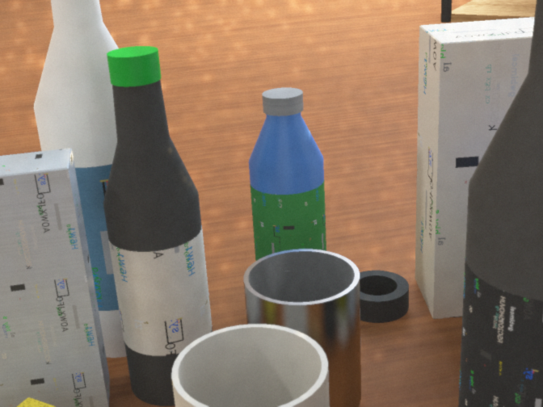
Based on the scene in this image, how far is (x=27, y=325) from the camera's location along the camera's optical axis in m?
0.484

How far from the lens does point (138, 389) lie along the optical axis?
52.5cm

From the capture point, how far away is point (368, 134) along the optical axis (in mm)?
1013

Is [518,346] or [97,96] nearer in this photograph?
[518,346]

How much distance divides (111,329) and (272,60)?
943mm

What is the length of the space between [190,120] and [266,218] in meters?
0.550

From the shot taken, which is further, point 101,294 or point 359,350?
point 101,294

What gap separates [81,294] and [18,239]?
0.171 ft

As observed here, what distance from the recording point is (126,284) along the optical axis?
0.490 metres

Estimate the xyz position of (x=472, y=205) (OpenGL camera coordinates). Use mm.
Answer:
(89, -1, -350)

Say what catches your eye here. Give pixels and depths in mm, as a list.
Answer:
- bottle [286, 179]: 574 mm
- mug [313, 317]: 460 mm

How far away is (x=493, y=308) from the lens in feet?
1.145

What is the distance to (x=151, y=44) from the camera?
1.630 meters

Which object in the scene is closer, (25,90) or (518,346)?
(518,346)

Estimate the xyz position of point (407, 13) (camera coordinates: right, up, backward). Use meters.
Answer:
(0.307, 0.429, -1.778)

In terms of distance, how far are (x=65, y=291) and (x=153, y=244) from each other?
63 mm

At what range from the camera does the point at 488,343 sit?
1.173 ft

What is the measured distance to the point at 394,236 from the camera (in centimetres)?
73.6
